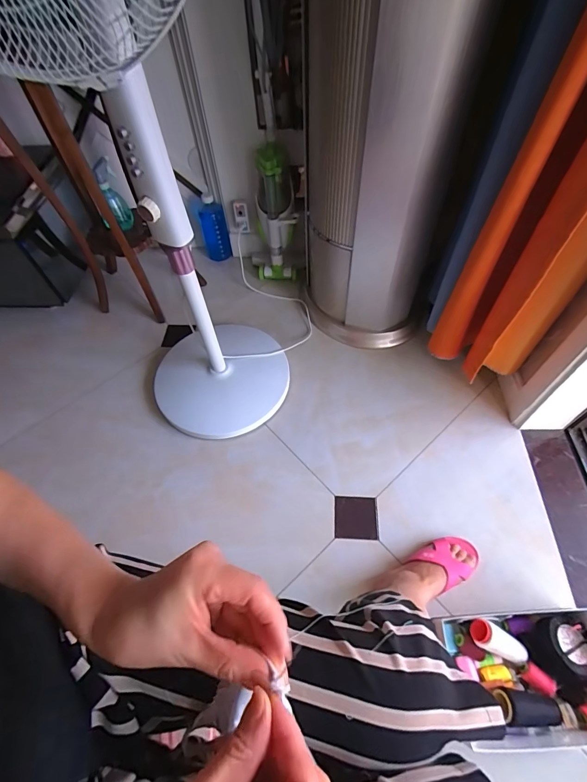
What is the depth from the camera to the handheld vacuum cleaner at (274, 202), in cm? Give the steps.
Edges: (275, 140), (277, 280)
Actual size parallel to the image plane ~ 44.7 cm
Size in pixels = sqrt((277 - 275)**2 + (280 - 140)**2) = 140 px
Focal length ~ 360 px
Distance = focal length * actual size / size in pixels = 360 * 44.7 / 140 = 114.9 cm
